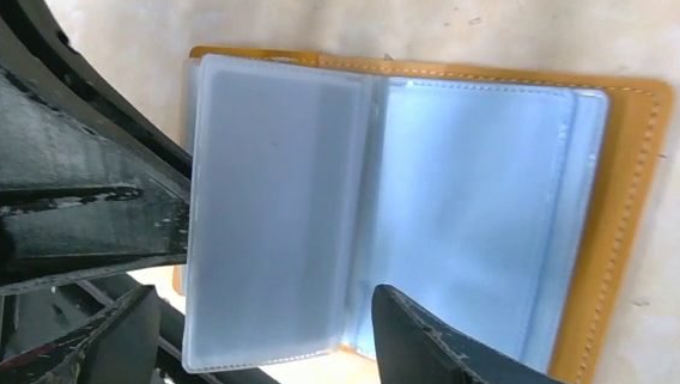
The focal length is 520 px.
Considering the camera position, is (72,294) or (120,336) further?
(72,294)

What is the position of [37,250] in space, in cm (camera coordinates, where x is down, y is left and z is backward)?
(1.7, 8.8, -14.0)

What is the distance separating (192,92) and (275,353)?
11.7 cm

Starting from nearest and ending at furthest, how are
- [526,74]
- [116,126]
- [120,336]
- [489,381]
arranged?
[489,381]
[120,336]
[116,126]
[526,74]

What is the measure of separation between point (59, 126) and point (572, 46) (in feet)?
0.458

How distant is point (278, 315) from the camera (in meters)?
0.158

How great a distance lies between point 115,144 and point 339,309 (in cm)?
9.0

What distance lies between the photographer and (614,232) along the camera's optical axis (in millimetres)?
146

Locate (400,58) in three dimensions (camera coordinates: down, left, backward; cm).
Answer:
(-4.3, -1.9, -17.3)

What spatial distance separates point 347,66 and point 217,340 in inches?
3.97

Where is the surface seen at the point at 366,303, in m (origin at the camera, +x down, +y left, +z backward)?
(0.038, -0.009, -0.176)

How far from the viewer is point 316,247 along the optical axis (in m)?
0.164

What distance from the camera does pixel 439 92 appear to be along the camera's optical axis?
15.9cm

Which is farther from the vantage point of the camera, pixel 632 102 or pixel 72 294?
pixel 72 294

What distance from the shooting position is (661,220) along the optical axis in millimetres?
145

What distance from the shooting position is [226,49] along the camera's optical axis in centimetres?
20.5

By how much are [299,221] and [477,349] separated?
0.074 metres

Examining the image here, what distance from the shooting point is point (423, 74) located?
0.552 ft

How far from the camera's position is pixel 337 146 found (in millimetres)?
162

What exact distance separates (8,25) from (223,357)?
0.362ft

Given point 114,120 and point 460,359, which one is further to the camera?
point 114,120

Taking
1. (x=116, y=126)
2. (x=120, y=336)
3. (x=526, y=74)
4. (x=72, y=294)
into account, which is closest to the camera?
(x=120, y=336)

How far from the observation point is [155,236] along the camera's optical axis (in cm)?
14.5
